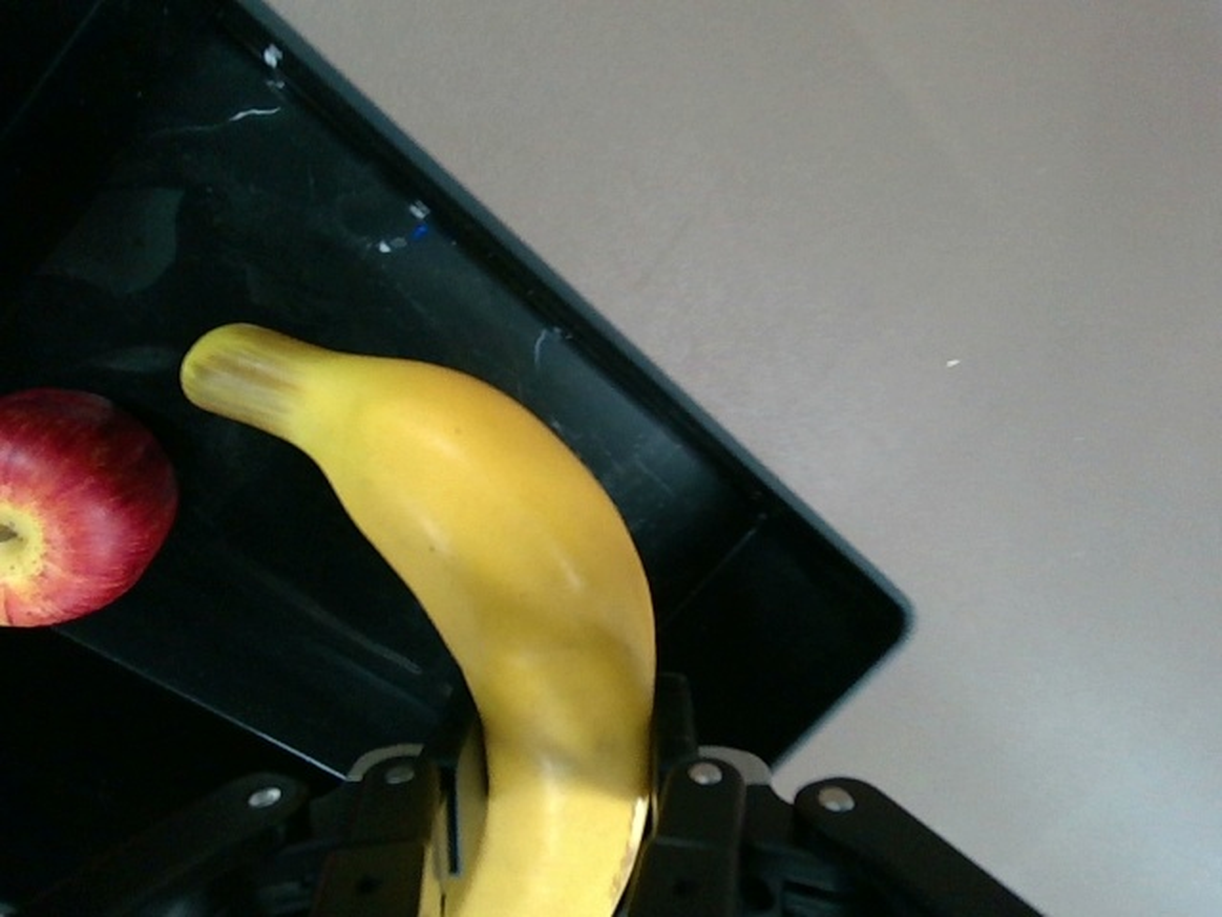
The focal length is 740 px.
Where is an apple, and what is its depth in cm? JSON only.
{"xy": [86, 476], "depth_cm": 21.7}
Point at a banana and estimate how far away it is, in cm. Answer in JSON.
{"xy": [506, 539], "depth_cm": 12.7}
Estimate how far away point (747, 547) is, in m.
0.327
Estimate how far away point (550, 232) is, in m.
0.275
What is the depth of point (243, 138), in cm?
24.4
